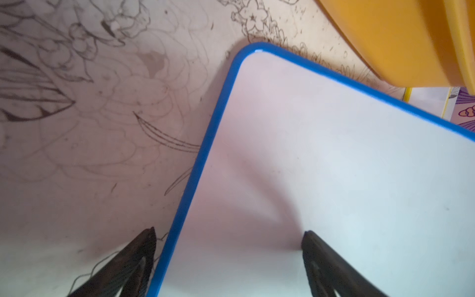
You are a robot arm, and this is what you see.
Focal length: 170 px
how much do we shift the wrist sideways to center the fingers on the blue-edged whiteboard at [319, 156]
Right: 0.055 metres.
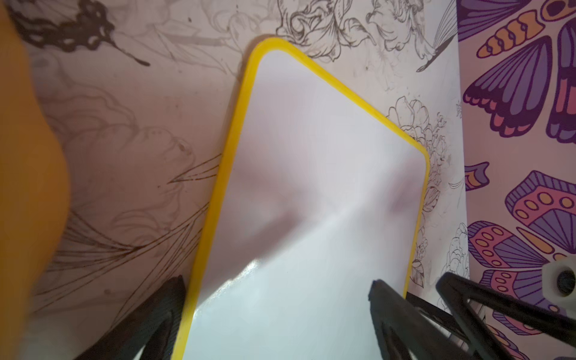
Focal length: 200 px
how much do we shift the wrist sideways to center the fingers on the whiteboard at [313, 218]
Right: 0.023 metres.
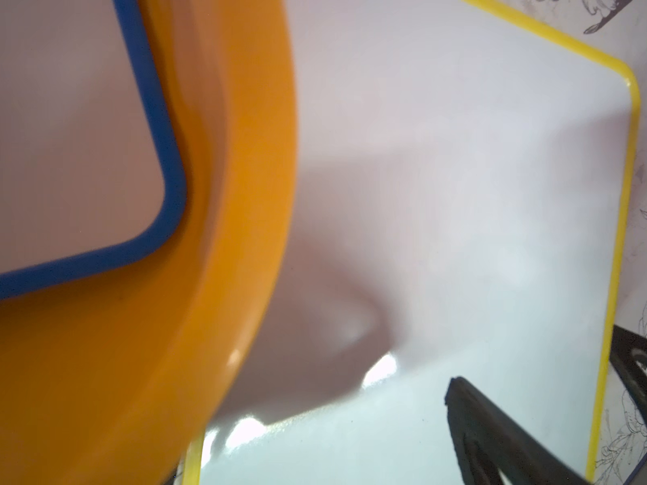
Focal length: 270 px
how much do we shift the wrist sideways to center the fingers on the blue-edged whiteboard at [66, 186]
Left: 0.073 metres.
